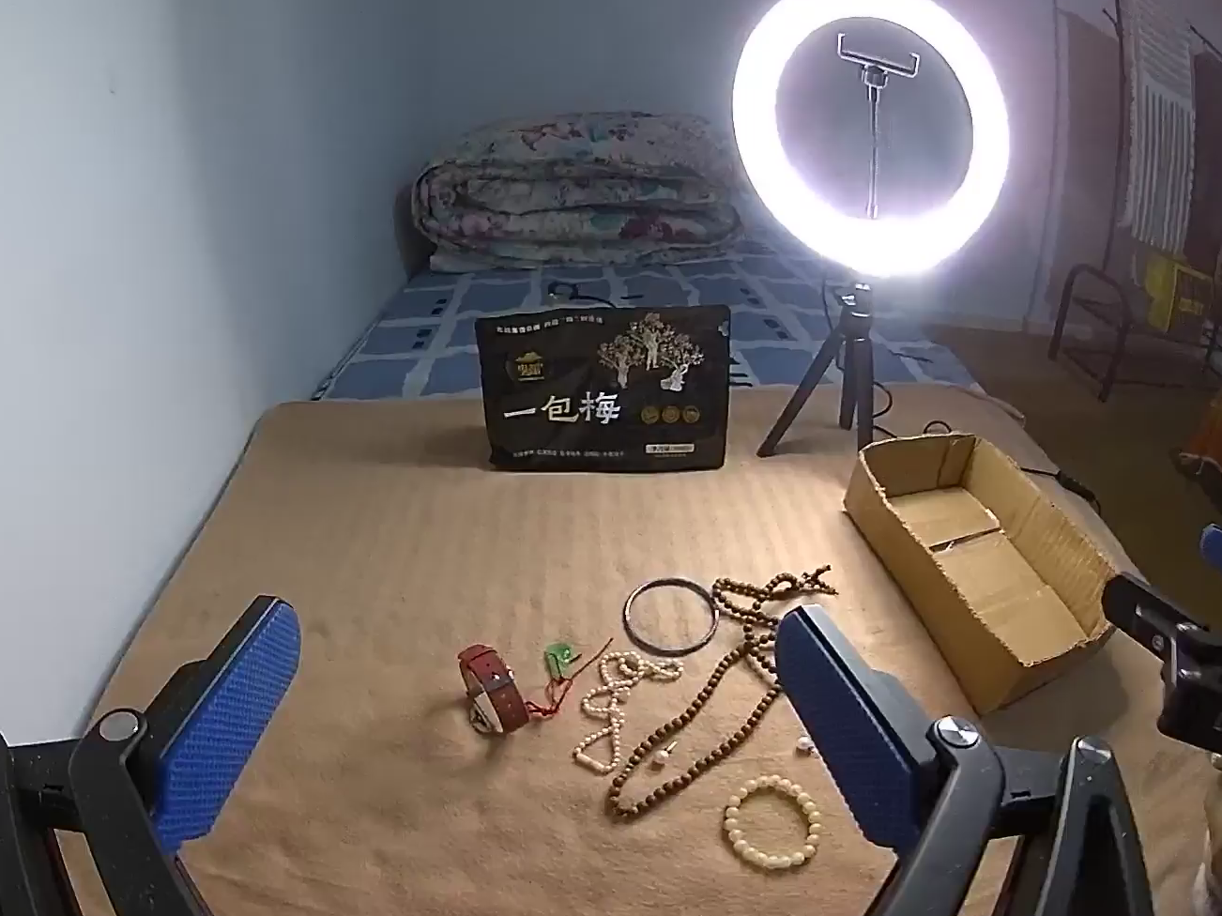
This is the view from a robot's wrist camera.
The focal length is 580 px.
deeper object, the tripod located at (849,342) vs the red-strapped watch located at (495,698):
tripod
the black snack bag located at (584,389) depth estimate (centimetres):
54.8
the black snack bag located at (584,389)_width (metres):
0.158
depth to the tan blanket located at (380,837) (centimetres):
27.3
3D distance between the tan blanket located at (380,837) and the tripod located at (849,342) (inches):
21.7
